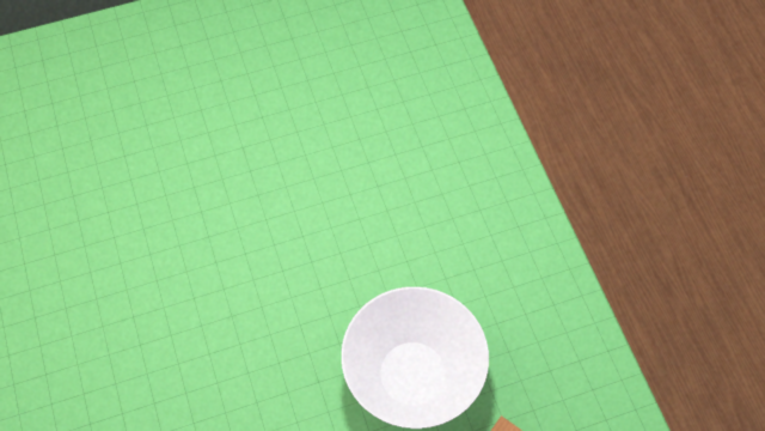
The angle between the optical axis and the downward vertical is 27 degrees.
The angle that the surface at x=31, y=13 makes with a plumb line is 0 degrees.
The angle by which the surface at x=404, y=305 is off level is 57 degrees.
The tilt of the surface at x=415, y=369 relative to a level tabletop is 0 degrees.
